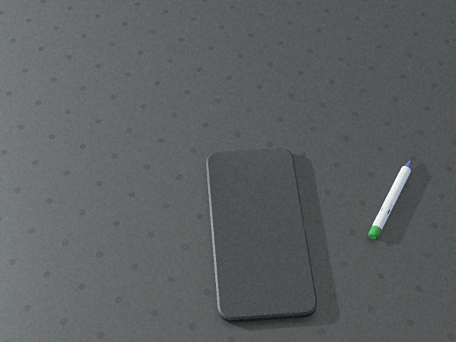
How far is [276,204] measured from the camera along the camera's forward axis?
62.0 centimetres

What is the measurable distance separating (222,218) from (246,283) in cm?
6.2

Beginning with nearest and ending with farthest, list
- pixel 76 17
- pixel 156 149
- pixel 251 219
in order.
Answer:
pixel 251 219, pixel 156 149, pixel 76 17

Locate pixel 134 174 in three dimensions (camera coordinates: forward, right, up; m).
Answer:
(0.645, -0.081, -0.003)

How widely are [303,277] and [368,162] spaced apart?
5.29 inches

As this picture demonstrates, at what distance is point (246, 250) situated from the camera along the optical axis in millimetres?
594

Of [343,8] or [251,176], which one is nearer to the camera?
[251,176]

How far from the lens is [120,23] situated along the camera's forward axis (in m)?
0.752

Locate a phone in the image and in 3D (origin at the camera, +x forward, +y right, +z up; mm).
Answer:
[258, 236], at (602, 25, -53)

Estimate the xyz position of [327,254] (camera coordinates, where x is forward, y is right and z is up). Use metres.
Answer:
(0.603, 0.081, -0.067)

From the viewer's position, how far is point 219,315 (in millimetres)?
571

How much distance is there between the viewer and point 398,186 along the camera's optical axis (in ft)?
2.075

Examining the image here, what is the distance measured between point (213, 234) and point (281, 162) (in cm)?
9.3

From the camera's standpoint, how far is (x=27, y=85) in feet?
2.307

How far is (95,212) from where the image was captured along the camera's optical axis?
2.042 ft

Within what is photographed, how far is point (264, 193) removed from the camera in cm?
62.6

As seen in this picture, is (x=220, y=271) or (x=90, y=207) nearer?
(x=220, y=271)

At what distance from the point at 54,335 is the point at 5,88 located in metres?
0.258
